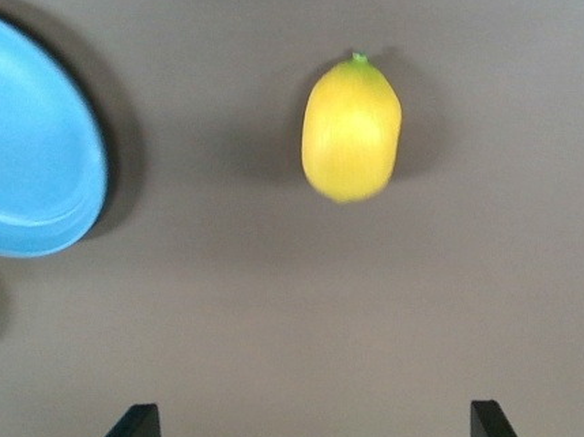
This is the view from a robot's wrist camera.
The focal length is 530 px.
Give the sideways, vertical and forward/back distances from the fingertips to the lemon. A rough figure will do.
You'd move 0.01 m to the right, 0.10 m up and 0.15 m forward.
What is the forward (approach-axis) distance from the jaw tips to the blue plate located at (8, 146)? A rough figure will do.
About 0.25 m, forward only.
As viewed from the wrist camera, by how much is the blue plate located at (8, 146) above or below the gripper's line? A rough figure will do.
A correction of 0.09 m up.
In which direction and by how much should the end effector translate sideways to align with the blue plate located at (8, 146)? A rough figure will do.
Should be 0.25 m to the left.
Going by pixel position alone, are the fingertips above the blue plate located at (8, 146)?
No.
